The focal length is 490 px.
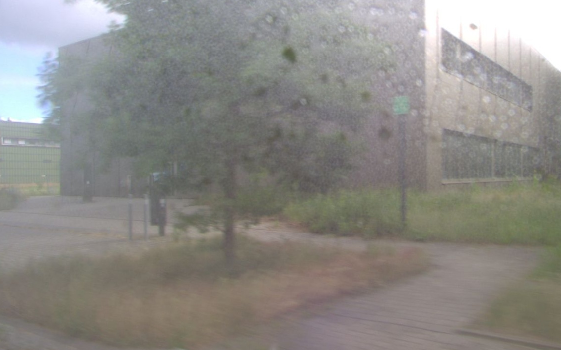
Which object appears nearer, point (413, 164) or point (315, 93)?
point (315, 93)

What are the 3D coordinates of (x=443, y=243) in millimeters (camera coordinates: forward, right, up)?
(9948, 3428, -1398)

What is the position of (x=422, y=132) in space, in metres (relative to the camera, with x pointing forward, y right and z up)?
(18.37, 5.51, 1.61)

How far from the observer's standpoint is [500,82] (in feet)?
86.4

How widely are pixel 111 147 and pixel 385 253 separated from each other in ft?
14.5

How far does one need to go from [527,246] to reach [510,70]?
21.6m

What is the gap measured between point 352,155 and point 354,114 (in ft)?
7.45

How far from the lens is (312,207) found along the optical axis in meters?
14.1

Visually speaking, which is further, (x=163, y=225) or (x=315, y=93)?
(x=163, y=225)

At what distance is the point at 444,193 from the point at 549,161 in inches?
976

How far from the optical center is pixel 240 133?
5.94 meters

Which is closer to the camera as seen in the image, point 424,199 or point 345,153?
point 345,153

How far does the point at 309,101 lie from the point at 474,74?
2010 centimetres

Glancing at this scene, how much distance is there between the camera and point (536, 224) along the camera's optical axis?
10723 mm

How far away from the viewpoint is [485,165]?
4702 centimetres

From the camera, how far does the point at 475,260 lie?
7.93m

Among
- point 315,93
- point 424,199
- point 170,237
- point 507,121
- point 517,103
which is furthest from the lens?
point 517,103

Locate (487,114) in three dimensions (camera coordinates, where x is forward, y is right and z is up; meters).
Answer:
(23.91, 10.61, 2.98)

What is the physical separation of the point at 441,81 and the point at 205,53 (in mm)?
15540

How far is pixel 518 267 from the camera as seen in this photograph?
705 cm

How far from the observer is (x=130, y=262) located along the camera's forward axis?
845cm

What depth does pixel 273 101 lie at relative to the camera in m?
5.83

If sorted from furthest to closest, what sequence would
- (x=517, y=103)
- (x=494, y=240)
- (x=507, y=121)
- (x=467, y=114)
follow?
(x=517, y=103) → (x=507, y=121) → (x=467, y=114) → (x=494, y=240)
